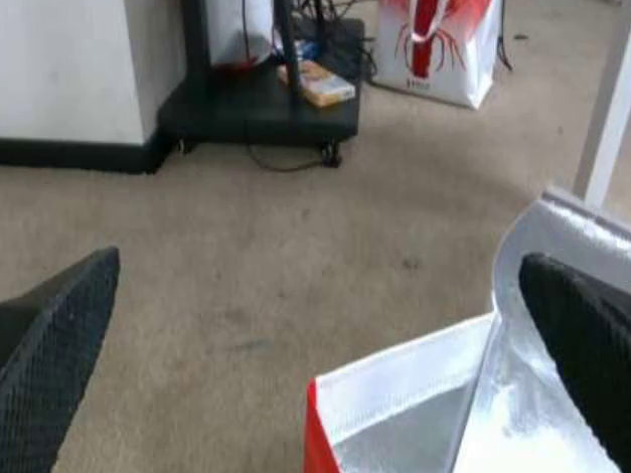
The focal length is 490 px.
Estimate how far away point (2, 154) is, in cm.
103.6
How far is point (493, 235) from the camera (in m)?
0.811
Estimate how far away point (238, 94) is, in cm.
108.0
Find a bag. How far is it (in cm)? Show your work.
Location: (440, 5)
Edges: (380, 3), (499, 16)
Apparent size = √((499 - 380)² + (16 - 3)²) = 120 px
Actual size ≈ 28.3 cm
Depth = focal length × actual size / apparent size = 490 × 28.3 / 120 = 115.6 cm
